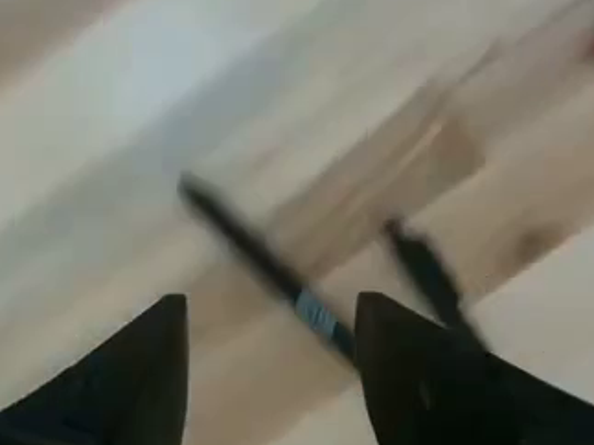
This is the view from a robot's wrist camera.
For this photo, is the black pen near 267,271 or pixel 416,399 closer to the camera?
Pixel 416,399.
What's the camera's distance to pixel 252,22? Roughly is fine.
224 millimeters.
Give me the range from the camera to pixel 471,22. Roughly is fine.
237 millimeters.
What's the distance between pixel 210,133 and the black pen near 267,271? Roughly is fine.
57 millimeters.
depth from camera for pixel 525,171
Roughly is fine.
246 millimeters.
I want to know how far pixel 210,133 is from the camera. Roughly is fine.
226 millimeters.
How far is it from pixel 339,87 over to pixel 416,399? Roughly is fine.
166 millimeters.
